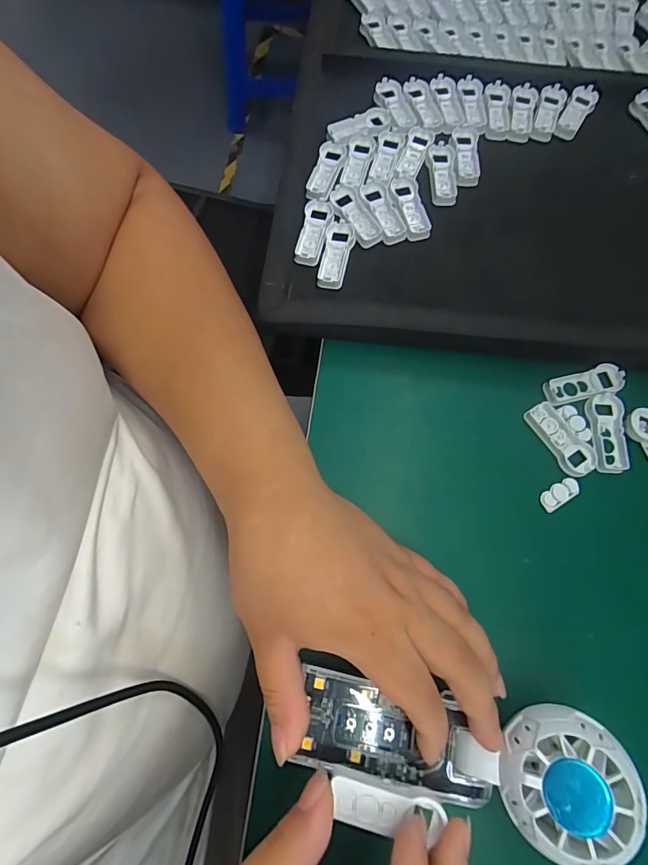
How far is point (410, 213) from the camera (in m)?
0.340
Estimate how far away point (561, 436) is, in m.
0.301
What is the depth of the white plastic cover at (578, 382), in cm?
31.5
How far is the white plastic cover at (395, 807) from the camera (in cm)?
20.1
